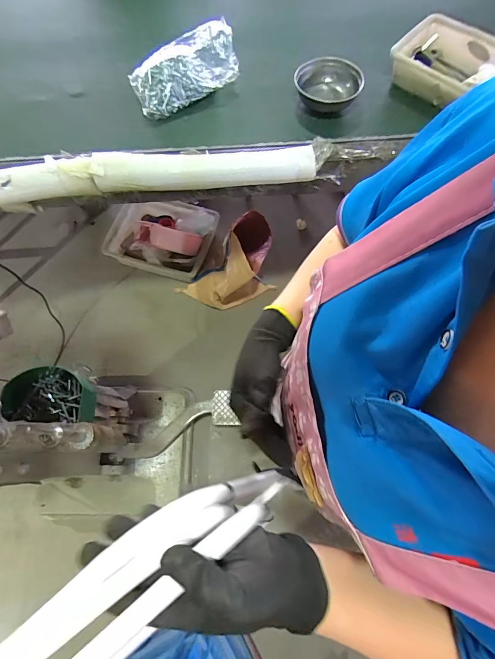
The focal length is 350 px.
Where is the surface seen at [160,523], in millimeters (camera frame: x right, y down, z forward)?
(-70, 156, 278)

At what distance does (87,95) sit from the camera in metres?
0.943

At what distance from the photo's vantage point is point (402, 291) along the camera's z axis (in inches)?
8.96

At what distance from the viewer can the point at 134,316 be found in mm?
1689

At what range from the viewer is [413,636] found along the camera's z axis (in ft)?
0.896

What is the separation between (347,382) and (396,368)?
3.3cm

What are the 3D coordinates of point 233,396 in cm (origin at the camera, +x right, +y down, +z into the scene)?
(-1.5, 7.4, 38.2)

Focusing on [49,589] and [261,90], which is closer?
[261,90]

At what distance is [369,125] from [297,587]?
0.920m

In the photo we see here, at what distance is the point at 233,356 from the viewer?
1.679 m

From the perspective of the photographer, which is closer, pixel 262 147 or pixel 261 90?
pixel 262 147

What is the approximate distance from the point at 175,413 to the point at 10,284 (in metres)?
1.006

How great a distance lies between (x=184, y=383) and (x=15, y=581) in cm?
97.0

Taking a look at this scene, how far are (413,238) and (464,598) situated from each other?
0.692 feet

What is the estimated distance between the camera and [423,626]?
0.272 meters

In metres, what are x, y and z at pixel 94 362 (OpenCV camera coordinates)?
(-0.695, 0.151, 1.581)

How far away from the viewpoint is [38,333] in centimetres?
163.9

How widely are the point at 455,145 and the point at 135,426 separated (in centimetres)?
131.3

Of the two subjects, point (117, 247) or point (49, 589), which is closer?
point (49, 589)

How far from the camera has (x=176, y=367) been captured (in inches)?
63.87

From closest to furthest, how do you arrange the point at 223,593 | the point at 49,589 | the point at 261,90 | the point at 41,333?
the point at 223,593 < the point at 261,90 < the point at 49,589 < the point at 41,333

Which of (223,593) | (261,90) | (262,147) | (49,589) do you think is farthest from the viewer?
(49,589)

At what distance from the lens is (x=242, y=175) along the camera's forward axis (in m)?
0.786
